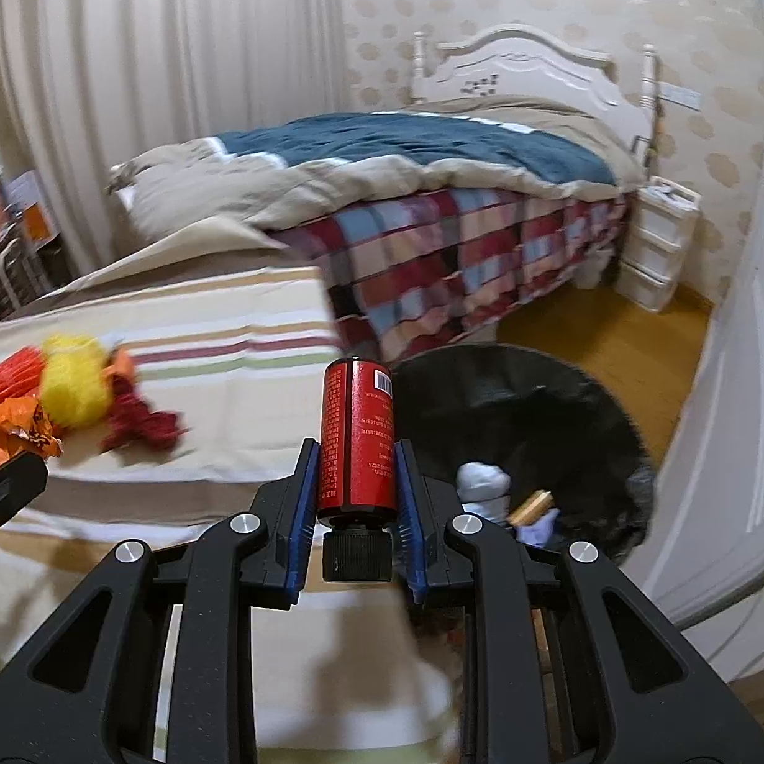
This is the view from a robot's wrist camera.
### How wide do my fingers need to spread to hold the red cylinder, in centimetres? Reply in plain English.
The red cylinder is roughly 2.1 cm across.

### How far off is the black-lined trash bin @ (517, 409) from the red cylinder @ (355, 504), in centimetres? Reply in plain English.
The estimated distance from the black-lined trash bin @ (517, 409) to the red cylinder @ (355, 504) is 32.1 cm.

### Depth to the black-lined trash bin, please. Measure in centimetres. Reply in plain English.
The camera sees the black-lined trash bin at a depth of 37.2 cm.

